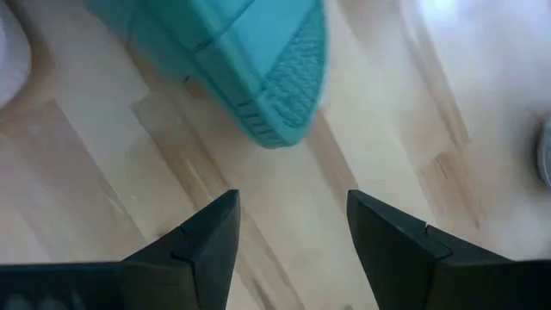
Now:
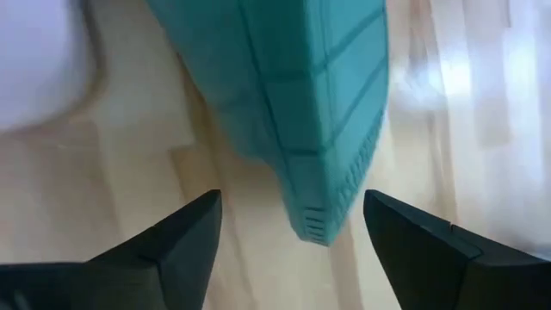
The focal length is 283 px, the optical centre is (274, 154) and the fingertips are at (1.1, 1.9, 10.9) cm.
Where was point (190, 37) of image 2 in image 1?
out of view
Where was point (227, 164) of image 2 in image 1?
[183, 100]
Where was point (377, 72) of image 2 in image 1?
out of view
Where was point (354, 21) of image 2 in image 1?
out of view
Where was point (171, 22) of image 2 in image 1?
out of view
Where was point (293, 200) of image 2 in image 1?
[231, 110]
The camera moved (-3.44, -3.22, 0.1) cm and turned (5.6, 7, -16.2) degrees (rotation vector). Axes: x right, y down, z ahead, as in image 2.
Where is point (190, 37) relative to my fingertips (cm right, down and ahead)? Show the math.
In image 1: out of view, so can't triangulate
Depth by eye ≈ 9.1 cm
Right of the camera = (x − centre x) × depth / focal length = (190 − 274) × 9.1 / 283 = -2.7 cm
Down from the camera = (y − centre y) × depth / focal length = (37 − 154) × 9.1 / 283 = -3.8 cm
From the fingertips = (right, down, depth) − fingertips = (-2.7, -3.8, 9.1) − (1.1, 1.9, 10.9) = (-3.8, -5.7, -1.8) cm
Between the fingers? no
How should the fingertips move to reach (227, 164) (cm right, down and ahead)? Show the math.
In image 1: (183, 100)
Lens distortion: small
With the camera's turn undone = (183, 100) rotated by (-5.6, -7, 16.2) degrees = (161, 98)
Disparity in x = 161 − 227 = -66 px
Pixels from centre = 161 − 274 = -113 px
Depth = (focal length × move right − pixels from centre × move ahead) / disparity = (283 × (-3.44) − (-113) × 0.1) / (-66) = (-973.52 − (-11.3)) / (-66) = -962.22 / (-66) = 14.6 cm
Right of the camera = (x − centre x) × depth / focal length = (227 − 274) × 14.6 / 283 = -2.4 cm
Down from the camera = (y − centre y) × depth / focal length = (164 − 154) × 14.6 / 283 = 0.5 cm
From the fingertips = (right, down, depth) − fingertips = (-2.4, 0.5, 14.6) − (1.1, 1.9, 10.9) = (-3.5, -1.4, 3.7) cm
Between the fingers? no
